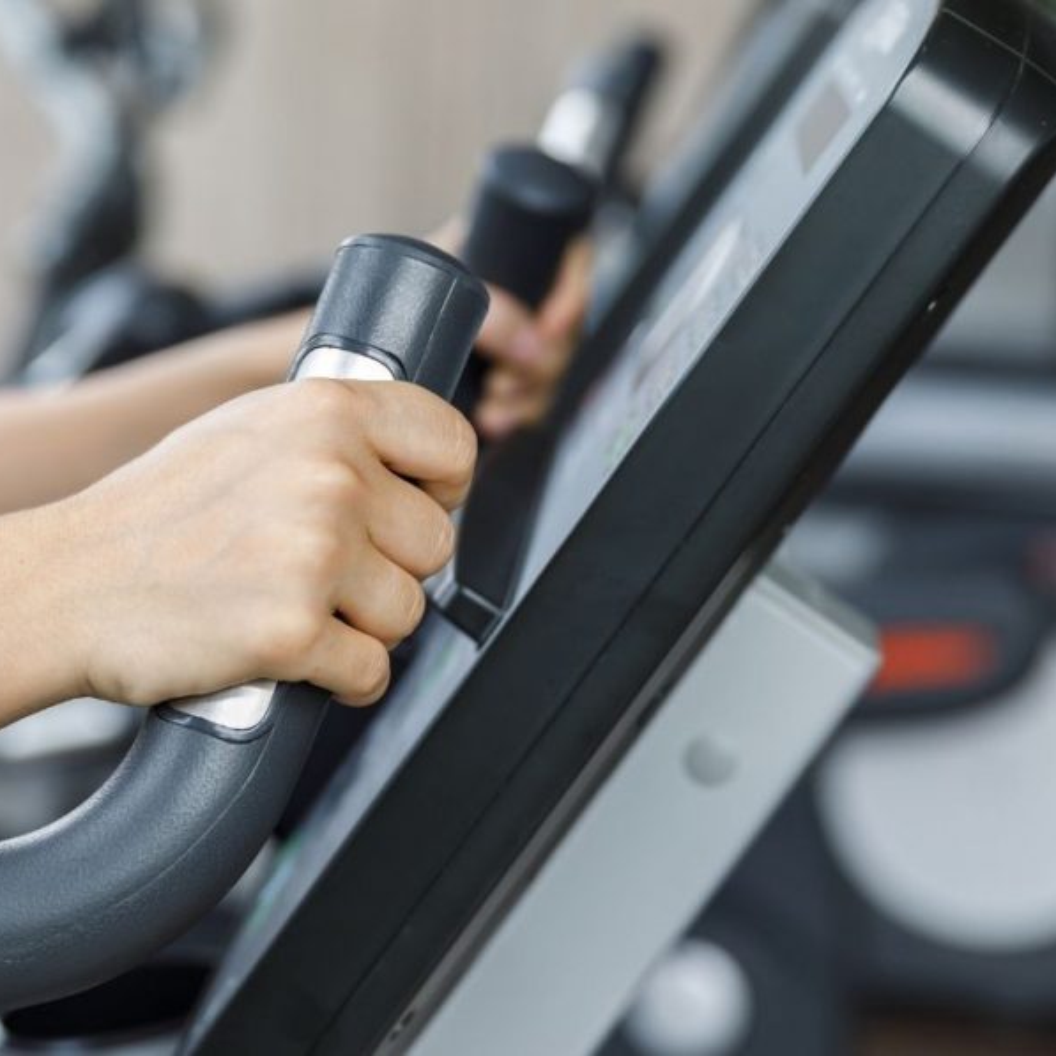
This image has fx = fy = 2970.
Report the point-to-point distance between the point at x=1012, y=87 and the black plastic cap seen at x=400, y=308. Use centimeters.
approximately 16 cm

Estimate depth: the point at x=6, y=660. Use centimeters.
approximately 74 cm

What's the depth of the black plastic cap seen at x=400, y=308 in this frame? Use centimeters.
approximately 73 cm

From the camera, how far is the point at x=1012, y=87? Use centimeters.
approximately 71 cm

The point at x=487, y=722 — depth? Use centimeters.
approximately 77 cm

